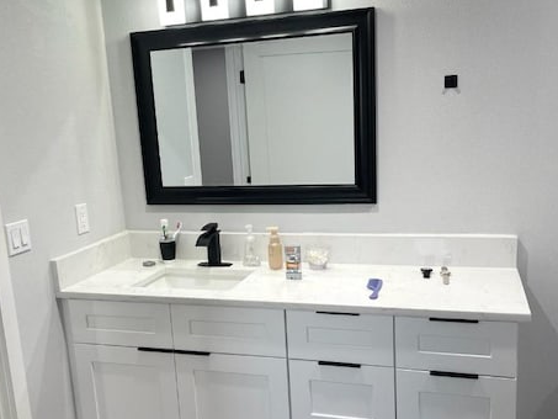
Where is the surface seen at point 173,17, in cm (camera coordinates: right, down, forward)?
(-46, -82, 250)

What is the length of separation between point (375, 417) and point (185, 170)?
1.35 metres

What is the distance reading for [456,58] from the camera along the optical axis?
2257mm

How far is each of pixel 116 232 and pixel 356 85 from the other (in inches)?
50.3

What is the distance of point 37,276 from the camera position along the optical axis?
7.05 ft

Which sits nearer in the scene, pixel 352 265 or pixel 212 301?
pixel 212 301

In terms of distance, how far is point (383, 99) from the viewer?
7.72ft

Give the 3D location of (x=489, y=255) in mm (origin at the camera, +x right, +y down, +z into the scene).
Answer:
(844, 187, 2324)

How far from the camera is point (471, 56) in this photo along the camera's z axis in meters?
2.24

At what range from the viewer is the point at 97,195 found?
254 cm

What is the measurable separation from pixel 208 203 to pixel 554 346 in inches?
62.3

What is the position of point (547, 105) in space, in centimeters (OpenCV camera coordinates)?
(101, -39, 221)

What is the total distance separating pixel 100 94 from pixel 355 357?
1.59m

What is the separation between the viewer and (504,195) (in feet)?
7.53

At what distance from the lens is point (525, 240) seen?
7.56ft

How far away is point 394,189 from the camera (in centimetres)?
241

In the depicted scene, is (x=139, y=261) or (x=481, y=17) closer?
(x=481, y=17)

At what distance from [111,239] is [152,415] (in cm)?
81

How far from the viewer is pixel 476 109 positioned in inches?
89.5

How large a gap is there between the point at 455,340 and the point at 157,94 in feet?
5.38

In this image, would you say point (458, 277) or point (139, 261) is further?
point (139, 261)
